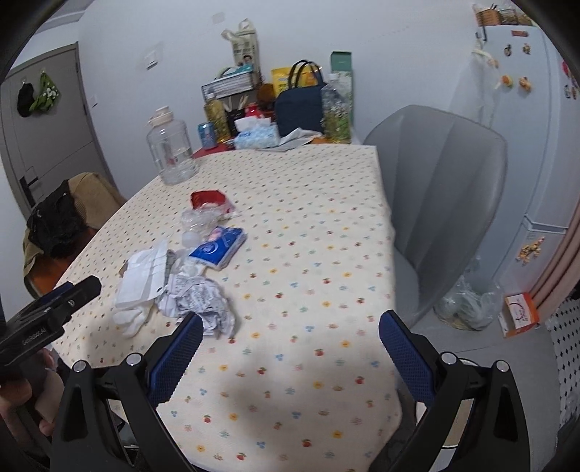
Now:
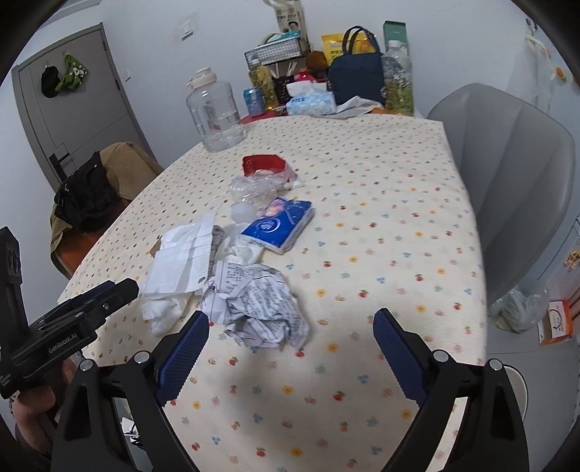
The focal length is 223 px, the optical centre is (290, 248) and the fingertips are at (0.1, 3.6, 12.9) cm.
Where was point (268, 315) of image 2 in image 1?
[203, 308]
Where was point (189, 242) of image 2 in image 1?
[149, 262]
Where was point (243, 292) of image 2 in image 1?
[186, 293]
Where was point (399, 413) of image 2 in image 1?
[311, 383]
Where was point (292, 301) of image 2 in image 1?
[222, 300]
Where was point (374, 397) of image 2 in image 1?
[289, 371]
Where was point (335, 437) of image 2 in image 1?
[262, 403]
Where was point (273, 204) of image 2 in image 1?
[214, 231]
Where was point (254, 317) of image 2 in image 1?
[195, 312]
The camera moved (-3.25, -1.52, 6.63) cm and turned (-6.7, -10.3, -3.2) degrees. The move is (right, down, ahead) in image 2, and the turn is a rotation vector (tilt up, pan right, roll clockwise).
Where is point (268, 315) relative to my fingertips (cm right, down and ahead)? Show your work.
Same point in image 1: (203, 308)
Lens distortion: too large to triangulate
Depth ≈ 14.2 cm
Right of the camera = (x − centre x) × depth ÷ focal length = (268 − 290) × 14.2 ÷ 223 = -1.4 cm
Down from the camera = (y − centre y) × depth ÷ focal length = (315 − 248) × 14.2 ÷ 223 = 4.3 cm
From the fingertips = (right, down, depth) − fingertips = (-1.4, 4.3, 14.2) − (0.1, 3.6, 12.9) = (-1.5, 0.7, 1.3) cm
If I closed now, would that point be between the fingertips? maybe
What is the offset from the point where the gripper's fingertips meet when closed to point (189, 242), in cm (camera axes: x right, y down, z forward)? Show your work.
Same point in image 1: (149, 262)
Lens distortion: too large to triangulate
Depth ≈ 20.6 cm
Right of the camera ≈ -10.1 cm
Down from the camera ≈ -0.6 cm
From the fingertips = (right, down, depth) − fingertips = (-10.1, -0.6, 20.6) − (0.1, 3.6, 12.9) = (-10.2, -4.2, 7.7) cm
If I closed now, would that point be between the fingertips? no
